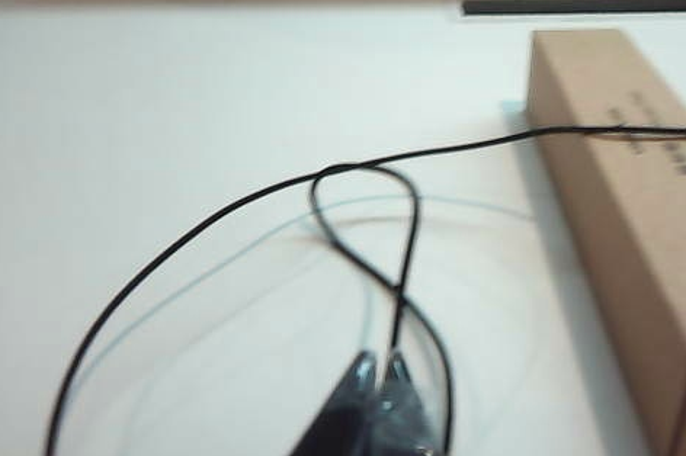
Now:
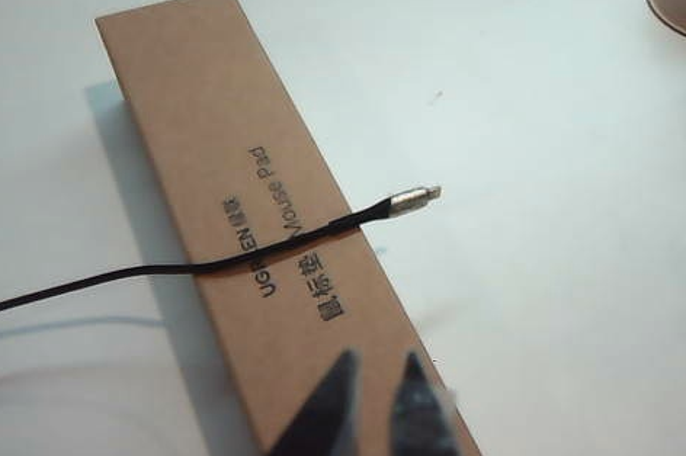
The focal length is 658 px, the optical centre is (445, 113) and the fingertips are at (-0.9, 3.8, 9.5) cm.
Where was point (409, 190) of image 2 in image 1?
out of view
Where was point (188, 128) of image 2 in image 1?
[587, 75]
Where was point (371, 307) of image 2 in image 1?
out of view
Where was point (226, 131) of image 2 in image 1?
[613, 81]
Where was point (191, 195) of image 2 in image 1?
[585, 102]
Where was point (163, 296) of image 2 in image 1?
[536, 205]
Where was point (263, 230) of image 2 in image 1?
[636, 125]
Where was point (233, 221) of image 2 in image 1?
[613, 117]
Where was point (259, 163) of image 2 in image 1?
[637, 98]
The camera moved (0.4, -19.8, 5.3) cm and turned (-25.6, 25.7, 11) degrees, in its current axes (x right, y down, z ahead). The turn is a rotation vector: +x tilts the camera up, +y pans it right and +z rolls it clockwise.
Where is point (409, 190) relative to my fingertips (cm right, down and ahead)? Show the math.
Same point in image 1: out of view, so can't triangulate
Depth ≈ 28.4 cm
Right of the camera = (x − centre x) × depth ÷ focal length = (409 − 445) × 28.4 ÷ 658 = -1.6 cm
Down from the camera = (y − centre y) × depth ÷ focal length = (190 − 113) × 28.4 ÷ 658 = 3.3 cm
Offset = (right, down, depth) − fingertips = (-1.6, 3.3, 28.4) − (-0.9, 3.8, 9.5) = (-0.7, -0.5, 18.9) cm
Is that point where the fingertips would close? no
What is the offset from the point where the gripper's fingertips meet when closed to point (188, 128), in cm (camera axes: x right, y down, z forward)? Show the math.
Same point in image 1: (587, 75)
Lens distortion: small
Without the rotation = (587, 75) rotated by (25.6, -25.7, -11) degrees = (238, -257)
Shift in y = -257 − 128 = -385 px
Pixels from centre = -257 − 113 = -370 px
Depth = (focal length × move down − pixels from centre × move ahead) ÷ shift = (658 × (-19.8) − (-370) × 5.3) ÷ (-385) = (-13028.4 − (-1961)) ÷ (-385) = -11067.4 ÷ (-385) = 28.7 cm
Right of the camera = (x − centre x) × depth ÷ focal length = (188 − 445) × 28.7 ÷ 658 = -11.2 cm
Down from the camera = (y − centre y) × depth ÷ focal length = (128 − 113) × 28.7 ÷ 658 = 0.7 cm
Offset = (right, down, depth) − fingertips = (-11.2, 0.7, 28.7) − (-0.9, 3.8, 9.5) = (-10.3, -3.1, 19.2) cm
Is that point where the fingertips would close? no
